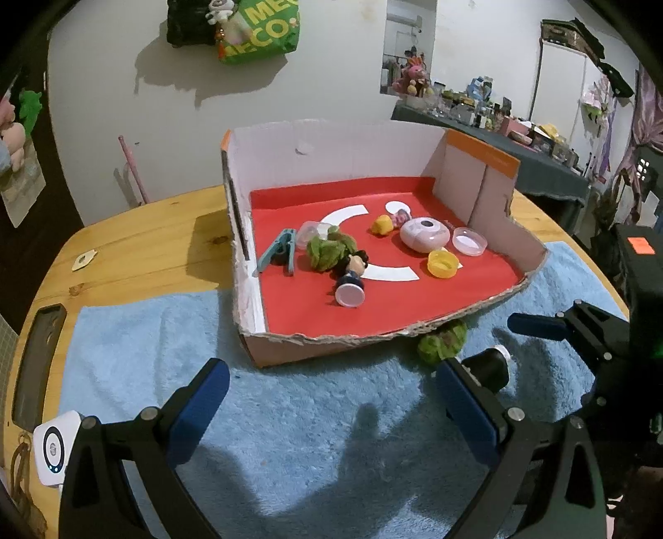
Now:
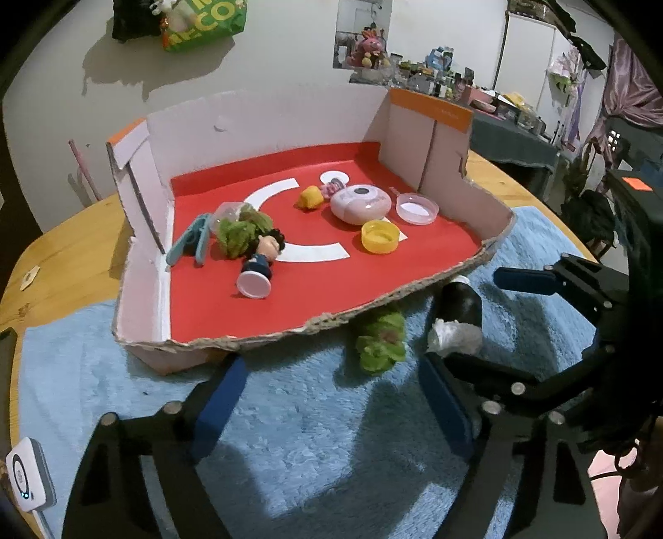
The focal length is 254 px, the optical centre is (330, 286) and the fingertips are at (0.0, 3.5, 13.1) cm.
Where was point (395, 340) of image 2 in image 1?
[449, 346]
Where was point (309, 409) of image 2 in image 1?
[389, 395]
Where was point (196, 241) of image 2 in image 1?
[287, 253]
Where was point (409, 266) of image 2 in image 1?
[466, 290]
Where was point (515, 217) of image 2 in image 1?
[548, 253]
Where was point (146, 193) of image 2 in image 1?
[239, 202]
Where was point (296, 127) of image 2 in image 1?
[367, 158]
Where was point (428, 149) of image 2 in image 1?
[479, 189]
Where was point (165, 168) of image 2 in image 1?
[246, 181]
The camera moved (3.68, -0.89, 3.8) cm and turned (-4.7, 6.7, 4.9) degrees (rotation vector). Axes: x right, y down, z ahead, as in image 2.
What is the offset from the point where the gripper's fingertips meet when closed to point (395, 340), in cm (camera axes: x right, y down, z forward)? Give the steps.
Match in image 1: (449, 346)
Lens distortion: too large to triangulate
Depth by eye ≈ 12.4 cm
Right of the camera ≈ 3.3 cm
Down from the camera ≈ 2.8 cm
Offset = (right, down, depth) - fingertips = (3.3, 2.8, 12.4) - (0.0, 3.5, 13.1) = (3.3, -0.7, -0.7) cm
Between the fingers? maybe
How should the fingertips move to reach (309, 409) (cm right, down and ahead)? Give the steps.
Match in image 1: (389, 395)
Lens distortion: too large to triangulate
Depth by eye ≈ 12.2 cm
Right of the camera ≈ -1.1 cm
Down from the camera ≈ 6.5 cm
Offset = (right, down, depth) - fingertips = (-1.1, 6.5, 12.2) - (0.0, 3.5, 13.1) = (-1.1, 3.0, -0.9) cm
Between the fingers? no
